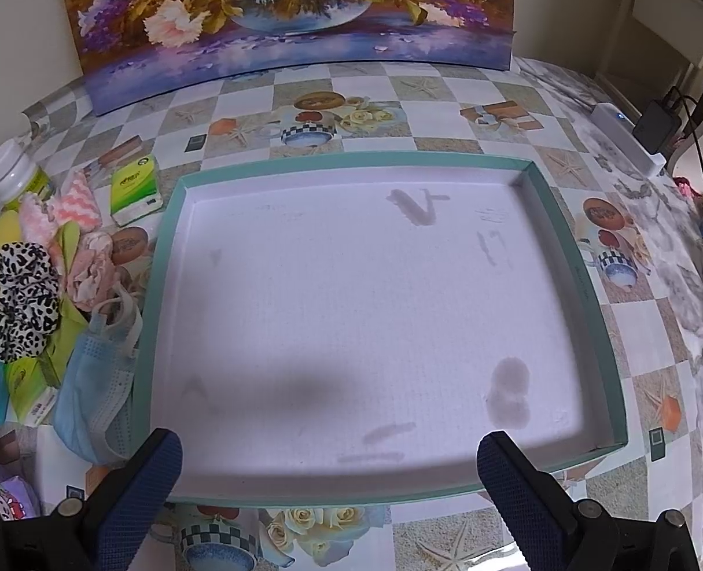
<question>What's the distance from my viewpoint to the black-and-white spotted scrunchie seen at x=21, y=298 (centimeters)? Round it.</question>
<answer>Roughly 17 cm</answer>
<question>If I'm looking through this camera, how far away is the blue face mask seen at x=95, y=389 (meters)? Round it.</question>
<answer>Roughly 0.16 m</answer>
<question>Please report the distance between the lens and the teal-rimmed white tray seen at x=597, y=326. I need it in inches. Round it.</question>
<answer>Roughly 8 in</answer>
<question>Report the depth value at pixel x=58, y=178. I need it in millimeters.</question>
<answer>Roughly 323 mm</answer>
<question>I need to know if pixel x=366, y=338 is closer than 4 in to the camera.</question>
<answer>No</answer>
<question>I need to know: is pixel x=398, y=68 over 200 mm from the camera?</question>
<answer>Yes</answer>
